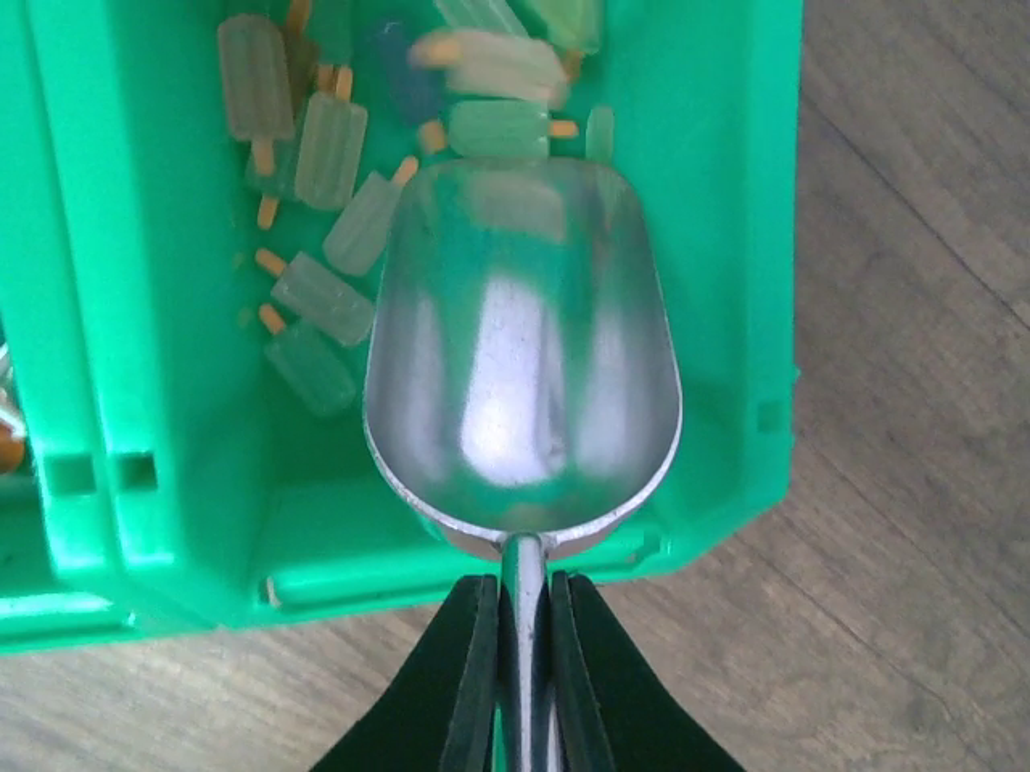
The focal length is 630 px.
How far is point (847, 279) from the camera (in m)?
0.203
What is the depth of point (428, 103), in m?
0.167
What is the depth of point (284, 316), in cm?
16.9
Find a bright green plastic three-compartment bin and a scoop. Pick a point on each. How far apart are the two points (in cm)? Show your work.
Bright green plastic three-compartment bin: pixel (184, 491), depth ≈ 10.7 cm
Scoop: pixel (523, 401), depth ≈ 10.9 cm
Difference across the image ≈ 6.0 cm
Depth difference = 10.9 − 10.7 = 0.2 cm
Total distance = √(difference across the image² + depth difference²) = √(6.0² + 0.2²) = 6.0 cm
